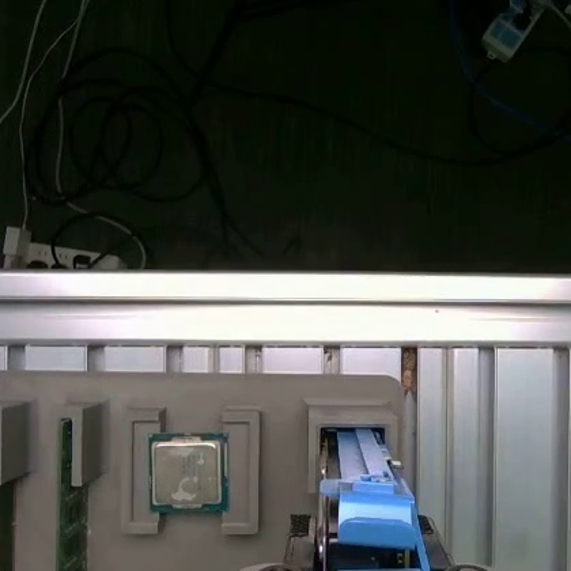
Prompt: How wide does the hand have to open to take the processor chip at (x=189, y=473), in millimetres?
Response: 37

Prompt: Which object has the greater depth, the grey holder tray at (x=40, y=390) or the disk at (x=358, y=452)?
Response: grey holder tray

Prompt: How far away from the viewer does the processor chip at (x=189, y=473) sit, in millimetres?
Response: 250

